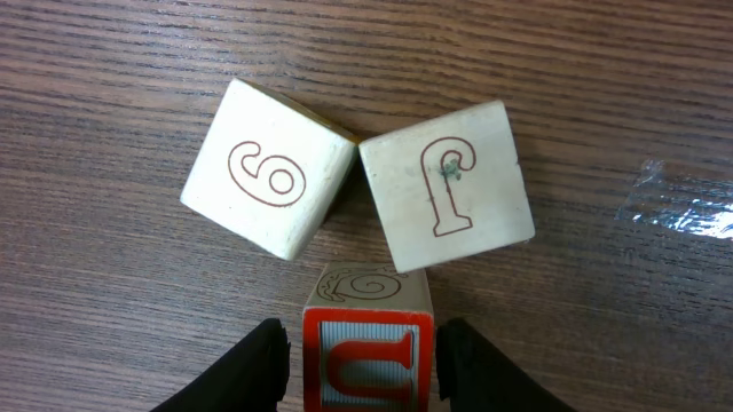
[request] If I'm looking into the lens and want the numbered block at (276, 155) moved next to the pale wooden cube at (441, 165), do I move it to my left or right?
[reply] Left
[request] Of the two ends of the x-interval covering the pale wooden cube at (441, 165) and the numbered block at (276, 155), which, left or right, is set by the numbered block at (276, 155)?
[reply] Left
